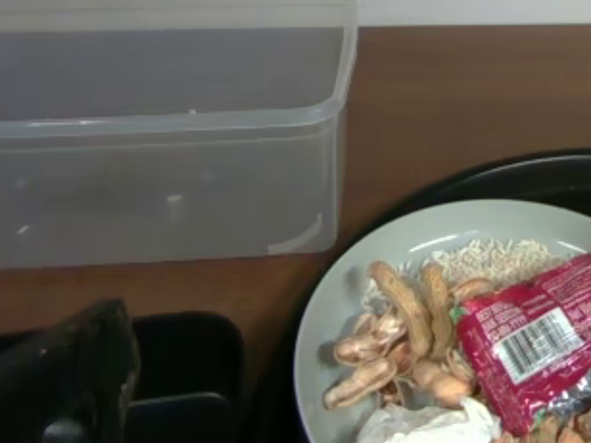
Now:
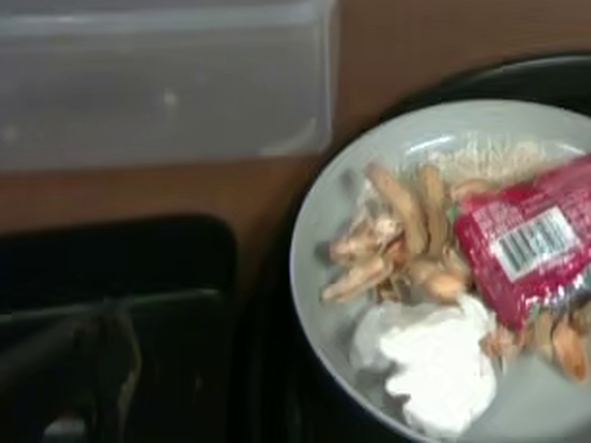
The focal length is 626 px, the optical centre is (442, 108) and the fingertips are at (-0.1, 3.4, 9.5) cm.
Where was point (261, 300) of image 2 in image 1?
[265, 403]
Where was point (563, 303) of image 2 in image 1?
[567, 408]
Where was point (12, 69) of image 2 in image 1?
[27, 170]
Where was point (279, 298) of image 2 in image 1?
[283, 401]
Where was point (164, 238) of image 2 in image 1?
[170, 339]
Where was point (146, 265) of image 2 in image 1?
[151, 367]
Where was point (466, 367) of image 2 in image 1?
out of view
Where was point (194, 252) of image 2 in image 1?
[199, 352]
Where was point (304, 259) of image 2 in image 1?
[308, 361]
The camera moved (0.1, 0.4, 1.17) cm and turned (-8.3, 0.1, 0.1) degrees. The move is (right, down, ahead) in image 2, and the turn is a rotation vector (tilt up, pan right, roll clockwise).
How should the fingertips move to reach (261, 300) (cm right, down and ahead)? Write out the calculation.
Same point in image 1: (265, 403)
Lens distortion: small, but the point shifts too little to triangulate reliably
Estimated depth ≈ 24.1 cm
Right of the camera = (x − centre x) × depth ÷ focal length = (261 − 442) × 24.1 ÷ 626 = -7.0 cm
Down from the camera = (y − centre y) × depth ÷ focal length = (300 − 108) × 24.1 ÷ 626 = 7.4 cm
From the fingertips = (right, down, depth) − fingertips = (-7.0, 7.4, 24.1) − (-0.1, 3.4, 9.5) = (-6.9, 4.0, 14.6) cm
Would the fingertips close on that exact spot? no
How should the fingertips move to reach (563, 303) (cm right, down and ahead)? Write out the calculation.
Same point in image 1: (567, 408)
Lens distortion: small
Corrected for the turn = (567, 408) rotated by (8.3, -0.1, -0.1) degrees = (559, 303)
Parallax in x = 559 − 563 = -4 px, too small to triangulate
Estimated depth ≈ 24.3 cm
Right of the camera = (x − centre x) × depth ÷ focal length = (563 − 442) × 24.3 ÷ 626 = 4.7 cm
Down from the camera = (y − centre y) × depth ÷ focal length = (303 − 108) × 24.3 ÷ 626 = 7.6 cm
From the fingertips = (right, down, depth) − fingertips = (4.7, 7.6, 24.3) − (-0.1, 3.4, 9.5) = (4.8, 4.2, 14.8) cm
Would the fingertips close on that exact spot? no
